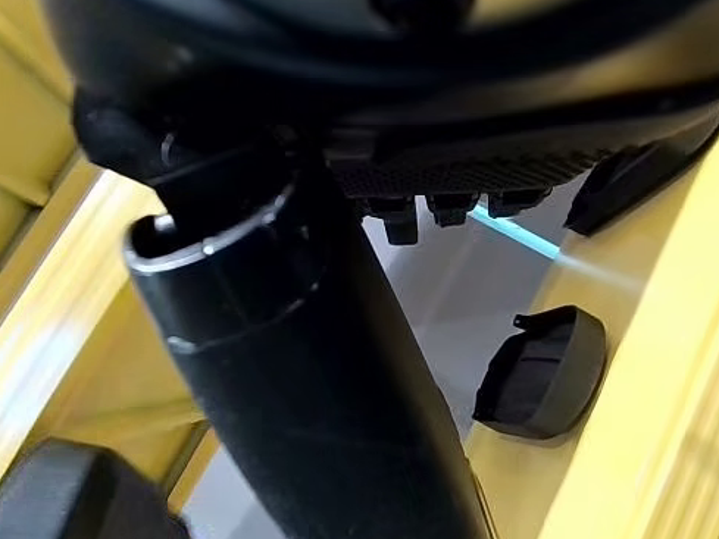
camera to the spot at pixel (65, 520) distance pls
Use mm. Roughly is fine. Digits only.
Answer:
212
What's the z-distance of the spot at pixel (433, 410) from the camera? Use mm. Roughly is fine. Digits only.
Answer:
78
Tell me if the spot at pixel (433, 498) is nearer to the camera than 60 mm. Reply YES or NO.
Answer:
NO
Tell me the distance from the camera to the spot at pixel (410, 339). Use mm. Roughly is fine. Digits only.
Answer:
78
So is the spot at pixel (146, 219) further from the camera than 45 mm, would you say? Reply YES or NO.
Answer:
YES
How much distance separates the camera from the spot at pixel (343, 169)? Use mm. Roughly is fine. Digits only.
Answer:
70
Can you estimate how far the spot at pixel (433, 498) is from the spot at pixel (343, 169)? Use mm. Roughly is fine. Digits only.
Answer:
61
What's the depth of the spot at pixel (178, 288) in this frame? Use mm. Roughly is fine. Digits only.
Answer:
63
